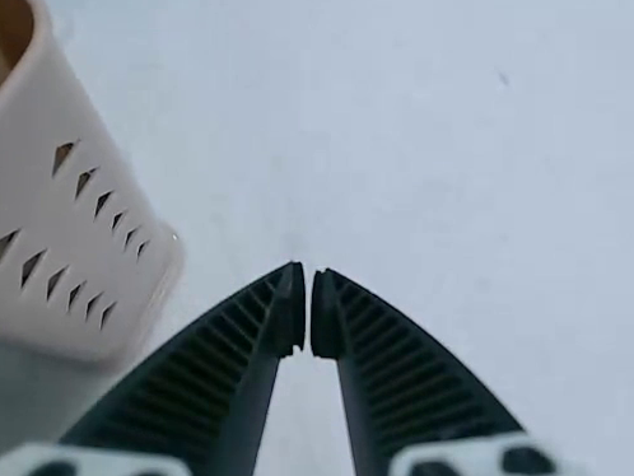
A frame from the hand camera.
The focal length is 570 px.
distance from camera to the spot at (610, 135) ... 30.1 centimeters
the basket seen at (45, 232) camera range ... 14.8 centimeters
the spot at (488, 33) observed depth ... 32.0 centimeters
distance camera to the spot at (152, 441) ... 8.7 centimeters
the spot at (591, 68) depth ... 31.5 centimeters
